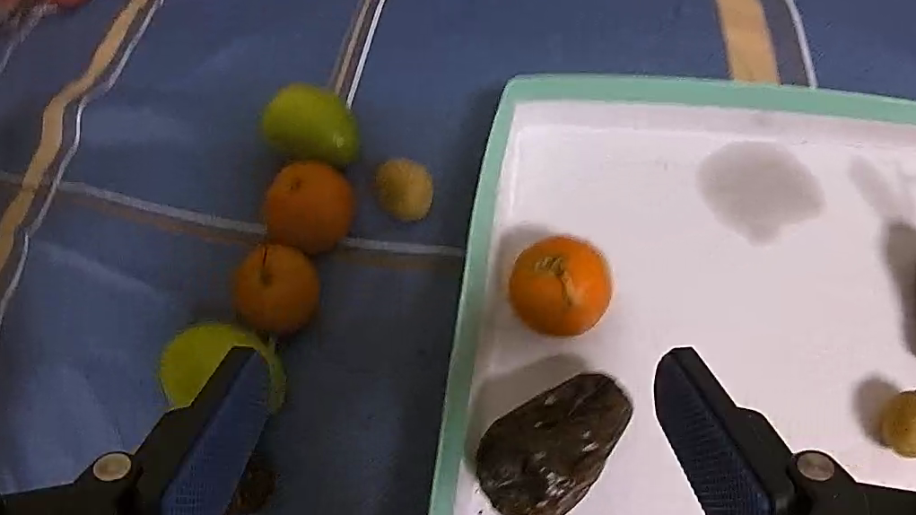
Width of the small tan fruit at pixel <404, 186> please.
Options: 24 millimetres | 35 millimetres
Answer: 24 millimetres
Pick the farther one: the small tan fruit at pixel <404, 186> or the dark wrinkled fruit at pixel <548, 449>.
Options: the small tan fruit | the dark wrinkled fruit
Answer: the small tan fruit
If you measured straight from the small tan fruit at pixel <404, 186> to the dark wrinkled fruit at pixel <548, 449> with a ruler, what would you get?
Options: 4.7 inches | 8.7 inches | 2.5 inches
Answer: 4.7 inches
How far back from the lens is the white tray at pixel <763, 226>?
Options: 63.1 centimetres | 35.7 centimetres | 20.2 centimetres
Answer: 20.2 centimetres
